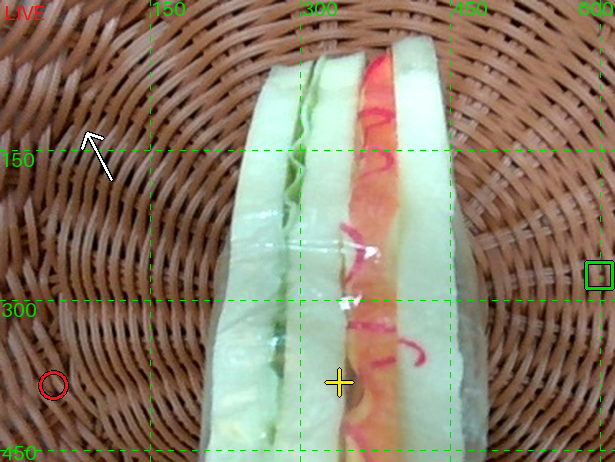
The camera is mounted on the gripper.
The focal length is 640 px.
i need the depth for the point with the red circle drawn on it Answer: From the lens, the point with the red circle drawn on it is about 22.4 centimetres away.
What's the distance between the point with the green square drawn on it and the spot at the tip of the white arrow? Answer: The point with the green square drawn on it and the spot at the tip of the white arrow are 16.3 centimetres apart.
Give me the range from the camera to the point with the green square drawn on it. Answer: The point with the green square drawn on it is at a depth of 18.4 centimetres.
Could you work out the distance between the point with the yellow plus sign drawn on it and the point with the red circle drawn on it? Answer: The distance of the point with the yellow plus sign drawn on it from the point with the red circle drawn on it is about 14.1 centimetres.
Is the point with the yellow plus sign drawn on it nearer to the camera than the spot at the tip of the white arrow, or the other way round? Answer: Out of the spot at the tip of the white arrow and the point with the yellow plus sign drawn on it, closest to the camera is the point with the yellow plus sign drawn on it.
